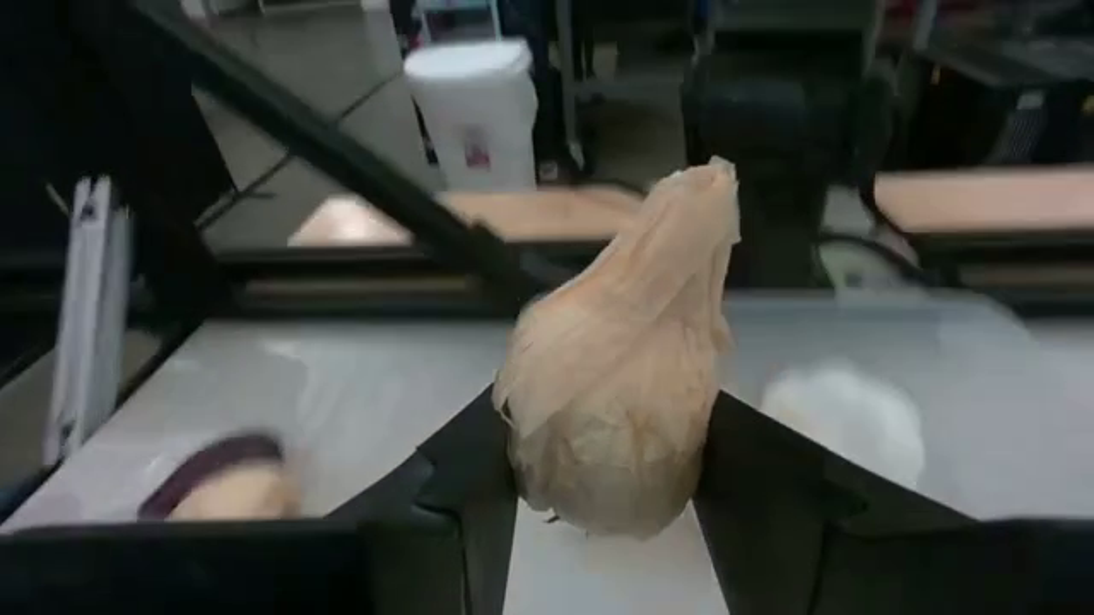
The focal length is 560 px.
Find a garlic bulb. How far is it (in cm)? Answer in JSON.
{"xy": [605, 386], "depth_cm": 8.3}
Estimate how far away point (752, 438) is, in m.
0.08
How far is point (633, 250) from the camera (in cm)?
9.0
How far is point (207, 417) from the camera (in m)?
0.29
